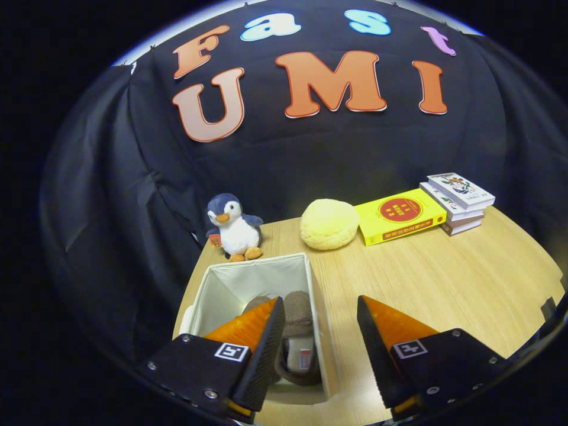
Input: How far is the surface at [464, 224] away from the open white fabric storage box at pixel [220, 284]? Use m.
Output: My estimate is 0.673 metres.
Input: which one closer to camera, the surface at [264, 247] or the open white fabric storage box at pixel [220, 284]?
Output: The open white fabric storage box at pixel [220, 284], I think.
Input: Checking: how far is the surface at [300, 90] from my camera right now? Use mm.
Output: The camera is 512 millimetres from the surface at [300, 90].
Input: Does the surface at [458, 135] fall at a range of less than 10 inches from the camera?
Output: no
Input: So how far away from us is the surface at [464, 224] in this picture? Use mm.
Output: Roughly 390 millimetres.
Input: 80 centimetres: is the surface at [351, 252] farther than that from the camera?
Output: no
